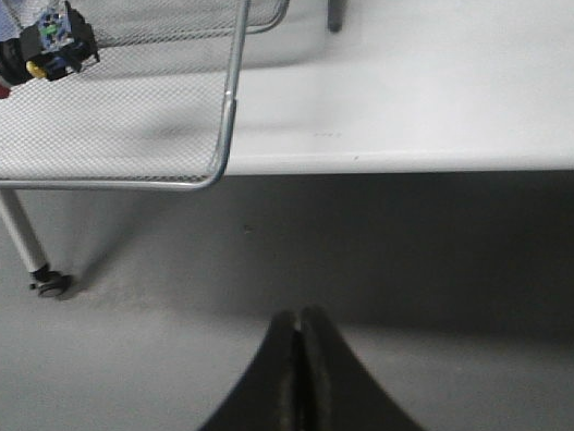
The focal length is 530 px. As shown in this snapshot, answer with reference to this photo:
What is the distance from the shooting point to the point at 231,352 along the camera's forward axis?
122.5 centimetres

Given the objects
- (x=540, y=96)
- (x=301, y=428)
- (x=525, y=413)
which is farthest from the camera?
(x=525, y=413)

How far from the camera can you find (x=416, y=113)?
0.384 m

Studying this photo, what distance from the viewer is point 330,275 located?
3.941 ft

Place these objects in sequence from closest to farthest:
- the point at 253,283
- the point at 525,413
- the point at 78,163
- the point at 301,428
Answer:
the point at 301,428 < the point at 78,163 < the point at 525,413 < the point at 253,283

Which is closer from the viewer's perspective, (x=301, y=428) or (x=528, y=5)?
(x=301, y=428)

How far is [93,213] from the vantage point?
4.745 ft

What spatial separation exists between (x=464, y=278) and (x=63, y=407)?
97.8cm

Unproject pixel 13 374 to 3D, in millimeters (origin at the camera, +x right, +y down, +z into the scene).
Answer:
(-687, 400, 1380)

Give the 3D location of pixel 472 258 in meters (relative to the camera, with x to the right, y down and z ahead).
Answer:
(0.385, 0.089, 1.114)

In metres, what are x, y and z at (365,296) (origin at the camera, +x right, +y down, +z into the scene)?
(0.170, 0.176, 1.164)

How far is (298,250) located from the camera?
124.0 cm

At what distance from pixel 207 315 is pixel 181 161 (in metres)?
0.881

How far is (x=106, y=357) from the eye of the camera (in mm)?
1315

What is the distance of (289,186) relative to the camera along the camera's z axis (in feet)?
4.224

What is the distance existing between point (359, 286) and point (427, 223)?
0.201 metres

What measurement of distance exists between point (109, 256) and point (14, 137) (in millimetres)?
941

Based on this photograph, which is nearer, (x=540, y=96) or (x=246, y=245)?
(x=540, y=96)

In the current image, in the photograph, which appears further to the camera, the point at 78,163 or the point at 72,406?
the point at 72,406

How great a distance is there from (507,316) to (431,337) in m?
0.152

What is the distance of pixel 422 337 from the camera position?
1.102 metres

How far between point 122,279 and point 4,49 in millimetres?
1088

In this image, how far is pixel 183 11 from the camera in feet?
1.570
